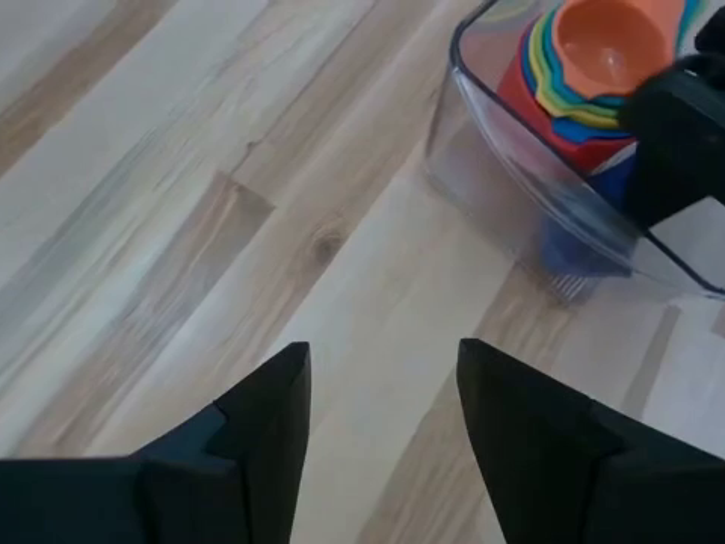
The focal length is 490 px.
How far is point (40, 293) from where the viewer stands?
246 millimetres

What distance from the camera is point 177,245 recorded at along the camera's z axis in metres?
0.26

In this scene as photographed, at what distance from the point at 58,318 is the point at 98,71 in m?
0.15

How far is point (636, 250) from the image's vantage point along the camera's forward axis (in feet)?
0.82

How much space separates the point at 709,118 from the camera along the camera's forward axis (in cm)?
14.5

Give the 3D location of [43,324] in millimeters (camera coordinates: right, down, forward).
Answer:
(-165, 27, 242)

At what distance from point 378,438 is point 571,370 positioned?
0.12 metres

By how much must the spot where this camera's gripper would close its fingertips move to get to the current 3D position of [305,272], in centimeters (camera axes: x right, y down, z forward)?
(-3.6, -2.0, 16.0)

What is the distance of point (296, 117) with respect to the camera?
0.970 feet

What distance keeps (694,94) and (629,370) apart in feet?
0.59

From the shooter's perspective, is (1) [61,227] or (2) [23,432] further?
(1) [61,227]

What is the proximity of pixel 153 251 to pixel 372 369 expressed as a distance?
135 millimetres

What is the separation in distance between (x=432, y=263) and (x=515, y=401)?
0.21m

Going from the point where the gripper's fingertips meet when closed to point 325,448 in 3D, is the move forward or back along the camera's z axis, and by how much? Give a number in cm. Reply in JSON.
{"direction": "forward", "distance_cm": 13.7}

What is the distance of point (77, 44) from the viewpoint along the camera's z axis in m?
0.29

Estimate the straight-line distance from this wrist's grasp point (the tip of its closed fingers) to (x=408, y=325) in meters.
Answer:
0.16

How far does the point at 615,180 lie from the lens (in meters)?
0.23

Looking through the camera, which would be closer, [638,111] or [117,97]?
[638,111]

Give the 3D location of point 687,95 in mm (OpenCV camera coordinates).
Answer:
(95, -52, 148)

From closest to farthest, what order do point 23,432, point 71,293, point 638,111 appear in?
point 638,111 → point 23,432 → point 71,293

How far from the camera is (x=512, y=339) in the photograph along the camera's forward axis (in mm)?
277

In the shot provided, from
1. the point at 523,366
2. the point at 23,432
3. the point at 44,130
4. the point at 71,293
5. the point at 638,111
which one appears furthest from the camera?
the point at 44,130

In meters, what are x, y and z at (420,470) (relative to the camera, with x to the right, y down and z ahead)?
(0.029, 0.102, 0.251)

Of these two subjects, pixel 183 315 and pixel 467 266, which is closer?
pixel 183 315

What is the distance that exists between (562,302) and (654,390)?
70 millimetres

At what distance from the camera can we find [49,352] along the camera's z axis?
0.24 meters

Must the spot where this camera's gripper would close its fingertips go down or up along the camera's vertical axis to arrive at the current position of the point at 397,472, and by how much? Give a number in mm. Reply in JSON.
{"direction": "down", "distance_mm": 82}
